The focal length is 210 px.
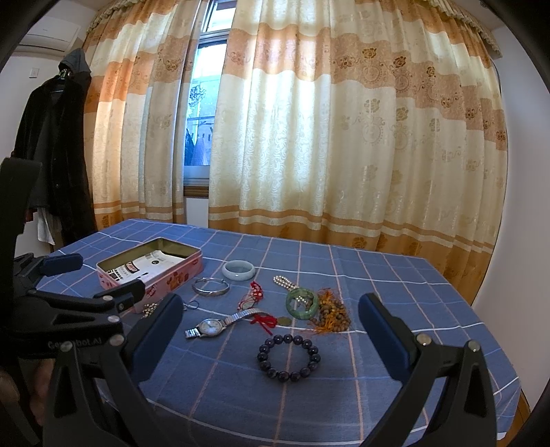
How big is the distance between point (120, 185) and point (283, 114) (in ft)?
3.29

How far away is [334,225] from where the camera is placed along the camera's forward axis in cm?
95.1

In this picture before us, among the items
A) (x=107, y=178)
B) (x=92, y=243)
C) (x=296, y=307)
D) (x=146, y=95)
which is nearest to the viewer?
(x=296, y=307)

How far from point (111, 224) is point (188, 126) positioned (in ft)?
2.60

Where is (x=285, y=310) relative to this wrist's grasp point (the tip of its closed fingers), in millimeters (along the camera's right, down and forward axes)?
(29, 93, 218)

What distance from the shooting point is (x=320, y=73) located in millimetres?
740

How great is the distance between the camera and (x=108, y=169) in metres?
0.97

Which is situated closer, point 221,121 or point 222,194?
point 221,121

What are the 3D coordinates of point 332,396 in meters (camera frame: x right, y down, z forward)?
(0.074, 0.187, 0.183)

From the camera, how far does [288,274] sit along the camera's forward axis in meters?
0.46

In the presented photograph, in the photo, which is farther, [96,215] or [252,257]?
[96,215]

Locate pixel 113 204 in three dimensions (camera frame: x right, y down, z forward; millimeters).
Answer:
(-972, -190, 1055)

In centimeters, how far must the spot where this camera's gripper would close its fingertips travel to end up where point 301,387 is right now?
16.2

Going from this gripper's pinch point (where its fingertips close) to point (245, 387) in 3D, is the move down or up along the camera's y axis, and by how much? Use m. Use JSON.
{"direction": "down", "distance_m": 0.138}

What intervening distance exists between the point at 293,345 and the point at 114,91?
1561mm

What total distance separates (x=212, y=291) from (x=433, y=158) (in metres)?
1.15

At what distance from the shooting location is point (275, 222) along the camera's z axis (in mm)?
973

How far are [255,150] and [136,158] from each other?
2.351 ft

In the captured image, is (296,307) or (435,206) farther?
(435,206)

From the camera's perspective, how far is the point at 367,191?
87.8 cm

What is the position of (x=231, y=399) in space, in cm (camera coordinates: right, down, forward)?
(-4.0, 18.0, 17.6)

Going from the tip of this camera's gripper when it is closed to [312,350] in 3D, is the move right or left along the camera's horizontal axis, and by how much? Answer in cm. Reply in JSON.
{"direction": "right", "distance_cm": 5.9}

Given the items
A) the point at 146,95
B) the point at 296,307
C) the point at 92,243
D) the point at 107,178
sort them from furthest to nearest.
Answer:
1. the point at 107,178
2. the point at 146,95
3. the point at 92,243
4. the point at 296,307

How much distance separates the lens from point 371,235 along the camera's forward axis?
0.90m

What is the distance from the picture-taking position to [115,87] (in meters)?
0.81

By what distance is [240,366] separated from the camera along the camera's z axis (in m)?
0.23

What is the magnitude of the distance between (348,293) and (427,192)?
874 mm
